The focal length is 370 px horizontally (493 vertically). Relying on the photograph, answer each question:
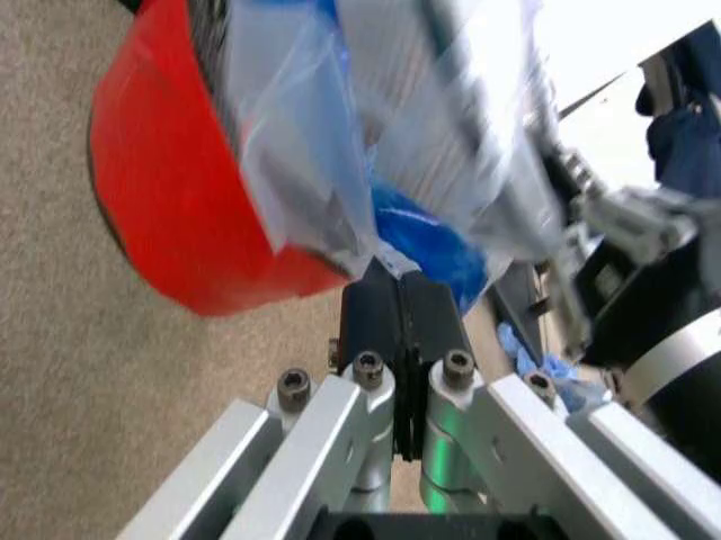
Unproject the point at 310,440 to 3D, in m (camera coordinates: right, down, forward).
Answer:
(-0.009, 0.023, 0.070)

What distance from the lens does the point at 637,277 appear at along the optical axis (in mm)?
156

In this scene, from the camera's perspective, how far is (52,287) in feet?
1.02

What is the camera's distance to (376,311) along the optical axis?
0.12 metres

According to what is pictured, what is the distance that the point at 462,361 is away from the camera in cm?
9.5

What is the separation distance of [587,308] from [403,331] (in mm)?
121

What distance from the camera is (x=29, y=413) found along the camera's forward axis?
0.925ft

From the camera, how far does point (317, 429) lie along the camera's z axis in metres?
0.07

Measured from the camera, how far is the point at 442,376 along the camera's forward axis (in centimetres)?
9.4

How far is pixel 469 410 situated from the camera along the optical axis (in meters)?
0.09

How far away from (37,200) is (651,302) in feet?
1.44

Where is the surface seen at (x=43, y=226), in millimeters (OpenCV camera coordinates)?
(-275, -32, 315)

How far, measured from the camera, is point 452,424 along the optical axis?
0.09 meters

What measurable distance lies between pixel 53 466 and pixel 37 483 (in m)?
0.01

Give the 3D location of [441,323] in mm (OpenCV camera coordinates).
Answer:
(24, 11, 110)

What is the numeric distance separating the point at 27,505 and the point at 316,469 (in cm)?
32.8

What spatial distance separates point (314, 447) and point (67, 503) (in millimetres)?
327

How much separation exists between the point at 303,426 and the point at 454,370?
39 mm
